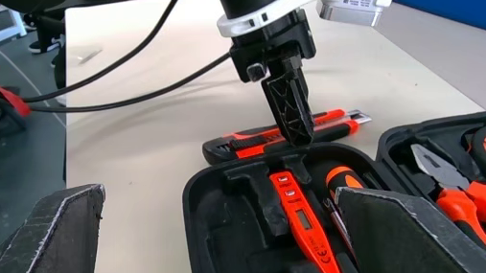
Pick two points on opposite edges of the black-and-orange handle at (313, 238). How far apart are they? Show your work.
Real size ~ 1.8 cm
Opposite edges: (298, 246), (324, 234)
Apparent size = sqrt((324 - 298)**2 + (246 - 234)**2) = 29 px
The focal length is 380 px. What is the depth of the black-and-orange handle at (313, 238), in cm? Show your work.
Depth = focal length * real size / apparent size = 380 * 1.8 / 29 = 23.6 cm
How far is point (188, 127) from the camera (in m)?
0.35
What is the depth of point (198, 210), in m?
0.26
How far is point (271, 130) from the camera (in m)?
0.32
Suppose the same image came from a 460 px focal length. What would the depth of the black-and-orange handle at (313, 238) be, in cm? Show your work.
Depth = focal length * real size / apparent size = 460 * 1.8 / 29 = 28.6 cm
